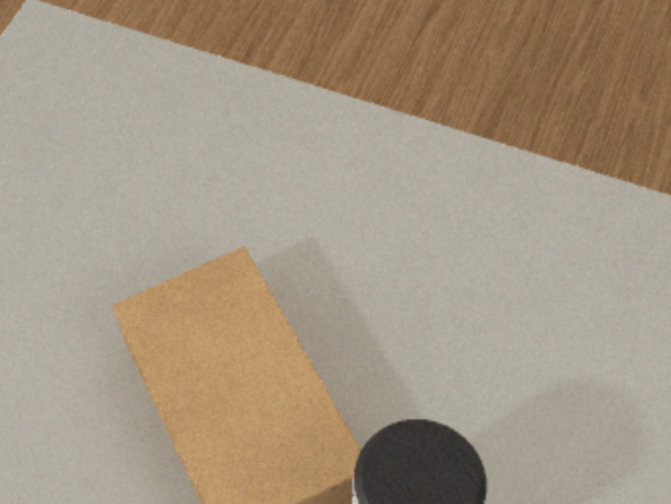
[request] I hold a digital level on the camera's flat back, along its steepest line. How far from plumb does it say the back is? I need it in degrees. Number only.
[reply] 59
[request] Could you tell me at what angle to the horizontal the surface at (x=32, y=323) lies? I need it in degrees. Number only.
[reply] 0
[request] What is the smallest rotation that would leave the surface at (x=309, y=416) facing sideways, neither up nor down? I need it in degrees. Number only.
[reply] 90
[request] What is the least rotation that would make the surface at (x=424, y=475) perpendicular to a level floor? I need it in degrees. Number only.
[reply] 90
